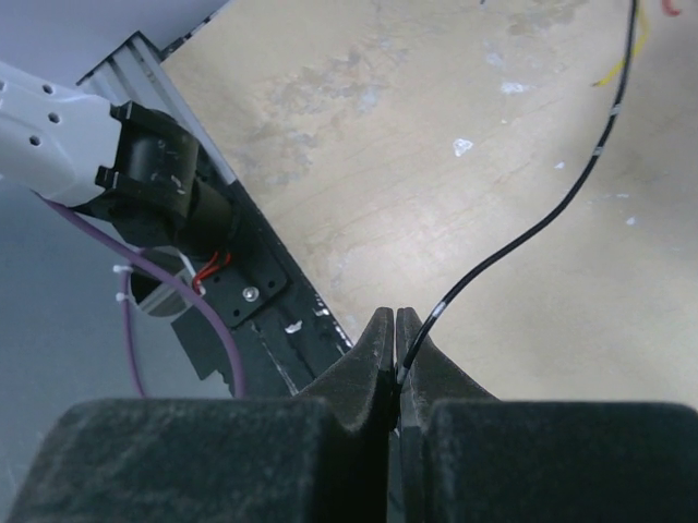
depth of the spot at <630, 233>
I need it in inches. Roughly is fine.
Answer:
13 in.
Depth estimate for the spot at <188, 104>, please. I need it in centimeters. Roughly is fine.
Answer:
54 cm.
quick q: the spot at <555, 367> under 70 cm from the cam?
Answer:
Yes.
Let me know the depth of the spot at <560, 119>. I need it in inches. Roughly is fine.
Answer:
15 in.
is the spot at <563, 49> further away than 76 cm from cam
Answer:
No.
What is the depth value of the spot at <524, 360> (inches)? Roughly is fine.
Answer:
13 in.
